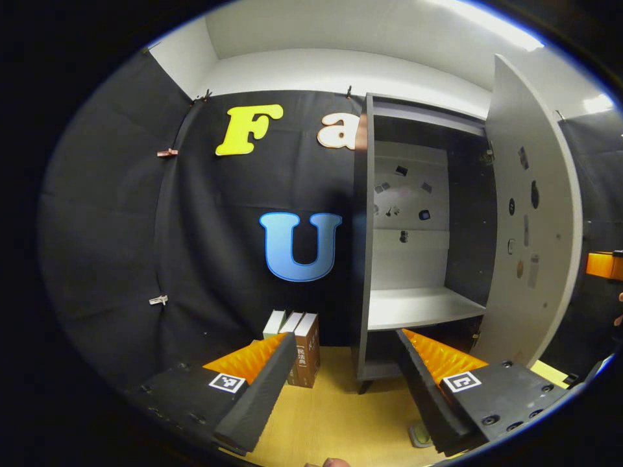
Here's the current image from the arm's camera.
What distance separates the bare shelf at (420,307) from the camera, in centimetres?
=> 48.9cm
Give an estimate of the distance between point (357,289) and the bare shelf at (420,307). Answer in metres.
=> 0.211m
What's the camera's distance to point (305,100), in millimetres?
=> 812mm
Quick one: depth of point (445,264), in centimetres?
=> 65.7cm
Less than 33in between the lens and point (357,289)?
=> yes
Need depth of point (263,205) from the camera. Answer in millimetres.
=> 809mm
